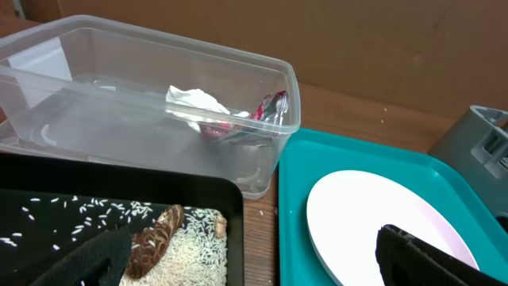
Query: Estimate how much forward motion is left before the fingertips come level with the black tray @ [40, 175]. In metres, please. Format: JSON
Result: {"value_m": 0.131}
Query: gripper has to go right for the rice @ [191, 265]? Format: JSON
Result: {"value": false}
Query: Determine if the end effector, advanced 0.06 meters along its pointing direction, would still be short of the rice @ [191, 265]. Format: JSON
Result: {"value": true}
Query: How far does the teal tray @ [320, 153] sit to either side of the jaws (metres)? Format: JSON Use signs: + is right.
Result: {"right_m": 0.102}
